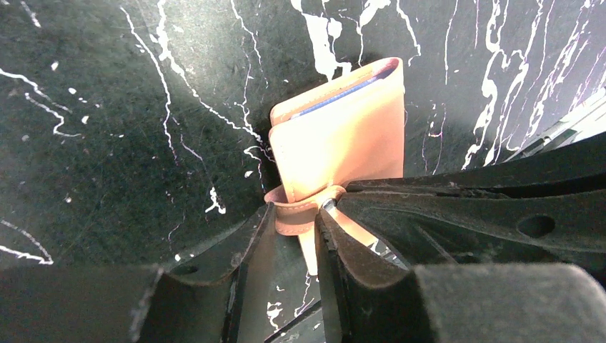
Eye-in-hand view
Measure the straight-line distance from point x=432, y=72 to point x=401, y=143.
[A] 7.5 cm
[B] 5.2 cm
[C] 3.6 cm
[B]
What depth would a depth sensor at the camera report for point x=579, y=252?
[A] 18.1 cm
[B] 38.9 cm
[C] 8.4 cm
[C]
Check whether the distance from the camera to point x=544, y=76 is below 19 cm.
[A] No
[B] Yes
[A]
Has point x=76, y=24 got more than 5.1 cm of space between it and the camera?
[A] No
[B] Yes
[B]
